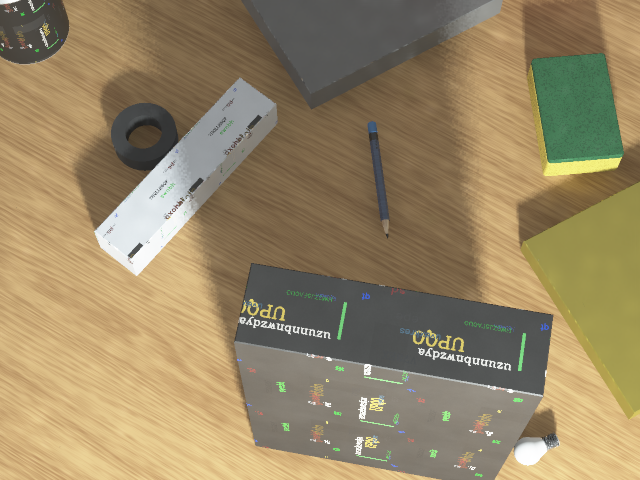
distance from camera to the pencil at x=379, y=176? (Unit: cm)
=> 114.9
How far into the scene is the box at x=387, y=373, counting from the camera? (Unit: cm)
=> 81.1
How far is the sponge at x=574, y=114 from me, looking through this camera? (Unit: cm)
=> 114.2
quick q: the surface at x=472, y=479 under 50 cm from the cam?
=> No
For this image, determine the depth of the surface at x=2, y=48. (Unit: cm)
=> 117.5
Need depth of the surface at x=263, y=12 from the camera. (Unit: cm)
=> 118.3
